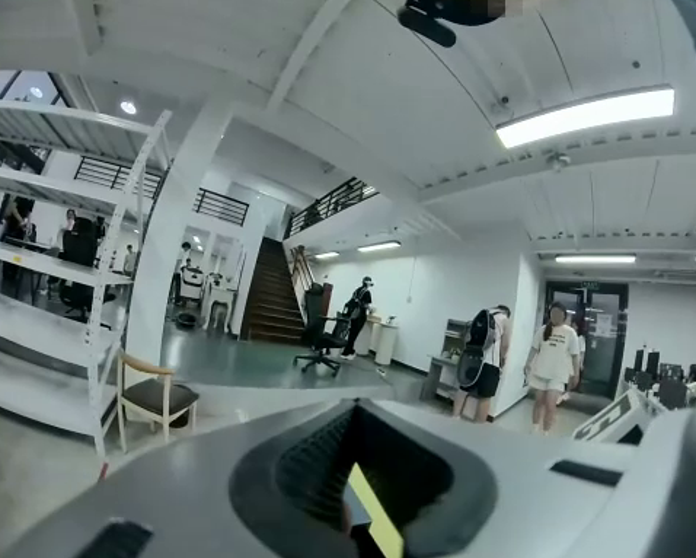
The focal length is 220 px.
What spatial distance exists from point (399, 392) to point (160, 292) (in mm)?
2732

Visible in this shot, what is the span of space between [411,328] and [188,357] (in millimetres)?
3231

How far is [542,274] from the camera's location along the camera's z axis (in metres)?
3.641

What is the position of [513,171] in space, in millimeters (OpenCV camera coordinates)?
(1517, -1024, 1640)

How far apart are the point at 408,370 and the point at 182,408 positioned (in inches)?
123.58

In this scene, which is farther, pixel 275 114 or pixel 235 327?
pixel 235 327

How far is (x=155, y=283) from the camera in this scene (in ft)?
3.972

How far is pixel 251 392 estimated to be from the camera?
1586 millimetres

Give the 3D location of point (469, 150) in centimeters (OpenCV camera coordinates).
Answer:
(111.7, -120.8, 173.3)

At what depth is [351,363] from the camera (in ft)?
10.427

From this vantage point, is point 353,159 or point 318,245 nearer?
point 353,159

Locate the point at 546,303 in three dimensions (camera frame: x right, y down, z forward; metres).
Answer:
(4.262, 0.469, 3.701)

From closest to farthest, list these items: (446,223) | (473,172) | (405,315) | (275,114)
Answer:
1. (275,114)
2. (473,172)
3. (446,223)
4. (405,315)

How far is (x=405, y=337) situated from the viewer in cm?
367.2

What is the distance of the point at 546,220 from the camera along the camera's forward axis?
2.257 m

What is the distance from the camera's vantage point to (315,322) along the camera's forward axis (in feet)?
8.781

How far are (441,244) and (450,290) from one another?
32.88 inches

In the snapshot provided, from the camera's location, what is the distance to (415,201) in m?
2.545

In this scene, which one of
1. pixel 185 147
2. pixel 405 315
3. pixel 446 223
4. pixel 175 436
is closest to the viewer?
pixel 175 436

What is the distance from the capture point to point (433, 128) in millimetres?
1628

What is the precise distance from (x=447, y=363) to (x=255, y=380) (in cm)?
236.4

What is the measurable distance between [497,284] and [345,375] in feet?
7.740

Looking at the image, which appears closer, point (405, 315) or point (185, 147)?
point (185, 147)
